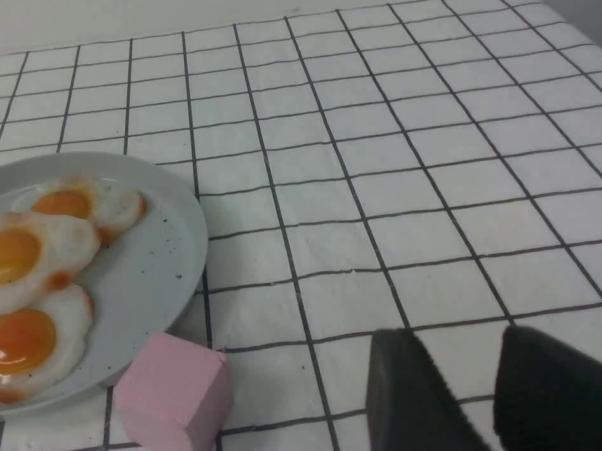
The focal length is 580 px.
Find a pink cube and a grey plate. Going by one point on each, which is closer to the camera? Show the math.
Pink cube: pixel (173, 390), depth ~ 22.7 cm
Grey plate: pixel (149, 260), depth ~ 32.6 cm
Depths: 22.7 < 32.6
Answer: pink cube
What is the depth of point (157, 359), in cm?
23.8
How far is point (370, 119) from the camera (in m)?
0.41
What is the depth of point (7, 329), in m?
0.28
